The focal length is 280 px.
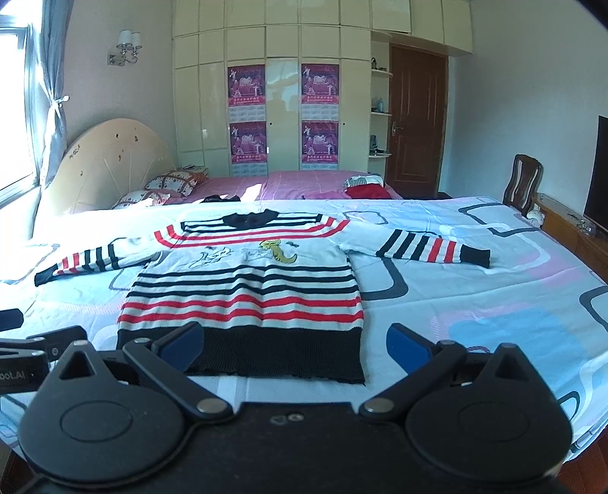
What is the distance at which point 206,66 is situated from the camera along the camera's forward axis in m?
2.294

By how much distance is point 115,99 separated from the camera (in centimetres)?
148.2

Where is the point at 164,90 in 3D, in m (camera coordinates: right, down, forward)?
(-1.324, -1.647, 2.189)

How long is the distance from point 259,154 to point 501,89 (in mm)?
2707

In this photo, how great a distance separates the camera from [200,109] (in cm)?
253.6

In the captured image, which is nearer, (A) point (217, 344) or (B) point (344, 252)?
(A) point (217, 344)

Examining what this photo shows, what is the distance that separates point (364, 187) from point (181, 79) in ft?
7.369

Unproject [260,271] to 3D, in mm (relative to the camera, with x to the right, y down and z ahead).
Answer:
(-73, 23, 528)

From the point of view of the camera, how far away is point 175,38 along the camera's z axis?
207.9 cm

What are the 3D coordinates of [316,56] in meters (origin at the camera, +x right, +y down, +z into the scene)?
(0.169, -2.023, 2.302)

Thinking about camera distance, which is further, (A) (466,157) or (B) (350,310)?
(A) (466,157)

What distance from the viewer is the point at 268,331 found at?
0.392 m

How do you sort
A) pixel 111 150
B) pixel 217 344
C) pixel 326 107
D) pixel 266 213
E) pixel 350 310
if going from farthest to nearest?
pixel 326 107 → pixel 111 150 → pixel 266 213 → pixel 350 310 → pixel 217 344

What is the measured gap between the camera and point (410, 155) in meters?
3.277

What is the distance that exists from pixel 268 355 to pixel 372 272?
27.7cm

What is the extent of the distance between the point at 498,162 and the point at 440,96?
4.081 ft

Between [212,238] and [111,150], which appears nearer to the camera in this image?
[212,238]

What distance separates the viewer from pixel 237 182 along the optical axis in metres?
2.288

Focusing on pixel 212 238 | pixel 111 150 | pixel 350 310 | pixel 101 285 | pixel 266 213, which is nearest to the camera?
pixel 350 310

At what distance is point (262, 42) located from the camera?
2205 millimetres

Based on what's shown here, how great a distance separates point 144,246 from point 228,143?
96.17 inches

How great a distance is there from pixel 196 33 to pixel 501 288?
10.587 ft

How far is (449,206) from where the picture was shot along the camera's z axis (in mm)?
871
